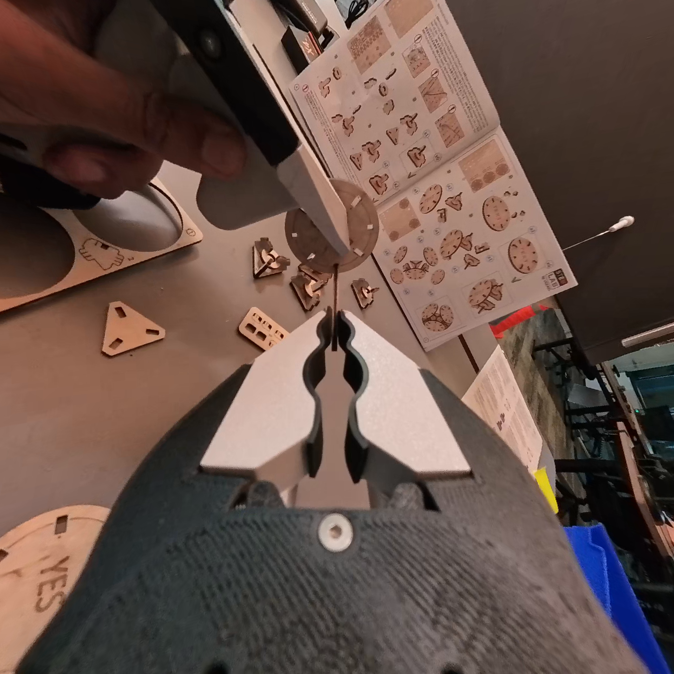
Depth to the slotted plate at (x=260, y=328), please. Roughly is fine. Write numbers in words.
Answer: Two hundred five millimetres.
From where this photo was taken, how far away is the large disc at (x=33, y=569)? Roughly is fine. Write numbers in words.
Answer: One hundred five millimetres.
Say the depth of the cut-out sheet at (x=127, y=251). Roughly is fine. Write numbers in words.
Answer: One hundred fifty-seven millimetres.
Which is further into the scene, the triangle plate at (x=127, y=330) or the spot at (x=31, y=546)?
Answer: The triangle plate at (x=127, y=330).
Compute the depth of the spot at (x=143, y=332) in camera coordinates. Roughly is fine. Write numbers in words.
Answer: One hundred fifty-three millimetres.
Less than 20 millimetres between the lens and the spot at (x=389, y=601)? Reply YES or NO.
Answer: NO.
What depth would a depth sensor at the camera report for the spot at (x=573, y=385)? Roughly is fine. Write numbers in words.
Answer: Four thousand three hundred eighty-nine millimetres.
